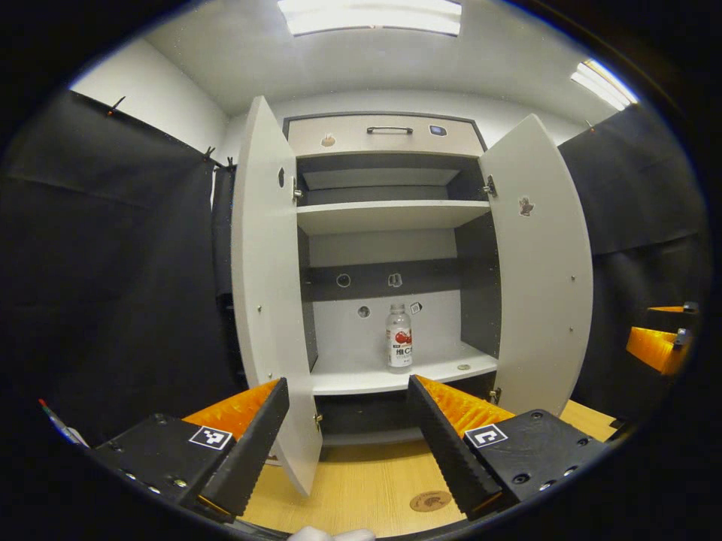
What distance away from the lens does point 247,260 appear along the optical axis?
0.737 feet

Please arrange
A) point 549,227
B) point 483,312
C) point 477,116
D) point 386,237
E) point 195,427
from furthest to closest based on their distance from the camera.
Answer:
point 477,116, point 386,237, point 483,312, point 549,227, point 195,427

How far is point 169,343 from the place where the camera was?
25.53 inches

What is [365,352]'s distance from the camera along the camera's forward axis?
2.439ft

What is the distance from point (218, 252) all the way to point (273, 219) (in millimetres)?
891

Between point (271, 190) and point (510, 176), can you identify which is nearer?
point (271, 190)

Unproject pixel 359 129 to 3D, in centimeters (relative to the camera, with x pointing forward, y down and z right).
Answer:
(48.2, -38.7, 0.0)

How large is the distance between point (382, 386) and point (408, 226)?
51.4 centimetres

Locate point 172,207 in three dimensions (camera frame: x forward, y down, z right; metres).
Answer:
(0.713, -0.295, -0.761)

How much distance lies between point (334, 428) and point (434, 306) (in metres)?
0.54

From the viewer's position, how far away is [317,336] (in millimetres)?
733

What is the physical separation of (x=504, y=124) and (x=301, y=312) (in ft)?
8.98

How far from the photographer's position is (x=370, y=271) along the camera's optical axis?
2.462 ft

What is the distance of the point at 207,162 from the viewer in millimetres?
889

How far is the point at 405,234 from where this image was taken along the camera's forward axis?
29.95 inches

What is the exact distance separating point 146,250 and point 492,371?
1.19m

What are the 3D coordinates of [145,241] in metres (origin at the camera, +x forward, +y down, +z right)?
(0.590, -0.123, -0.774)

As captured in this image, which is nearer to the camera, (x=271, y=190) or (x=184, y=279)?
(x=271, y=190)

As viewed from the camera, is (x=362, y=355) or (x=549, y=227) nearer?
(x=549, y=227)

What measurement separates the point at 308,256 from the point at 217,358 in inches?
29.09

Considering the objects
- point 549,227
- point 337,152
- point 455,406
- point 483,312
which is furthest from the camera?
point 483,312

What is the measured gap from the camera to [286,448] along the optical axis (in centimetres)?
22.4

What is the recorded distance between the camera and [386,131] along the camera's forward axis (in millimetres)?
486
